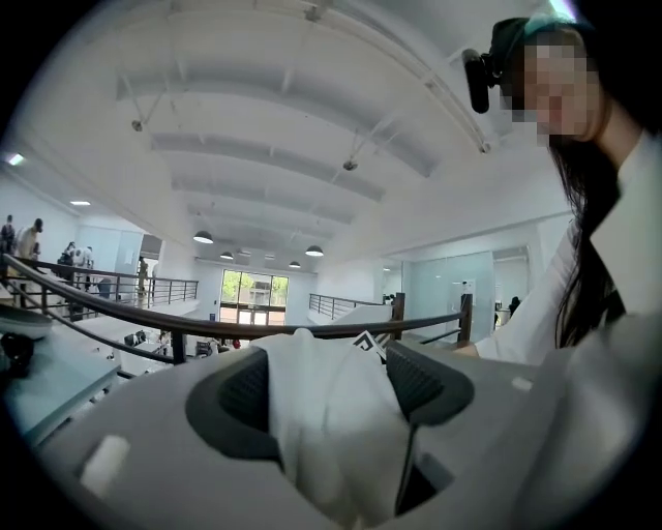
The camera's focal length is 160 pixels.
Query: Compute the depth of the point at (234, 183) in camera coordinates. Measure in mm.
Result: 3417 mm or so.
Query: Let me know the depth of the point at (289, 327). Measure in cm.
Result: The point at (289, 327) sits about 81.1 cm away.
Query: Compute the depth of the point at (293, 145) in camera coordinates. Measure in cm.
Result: The depth is 247.6 cm.
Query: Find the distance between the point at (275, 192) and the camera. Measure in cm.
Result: Approximately 388.1 cm.
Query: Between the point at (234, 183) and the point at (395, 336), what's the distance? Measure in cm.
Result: Roughly 468.9 cm in a straight line.
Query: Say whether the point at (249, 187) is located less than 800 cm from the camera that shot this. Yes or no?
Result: Yes.
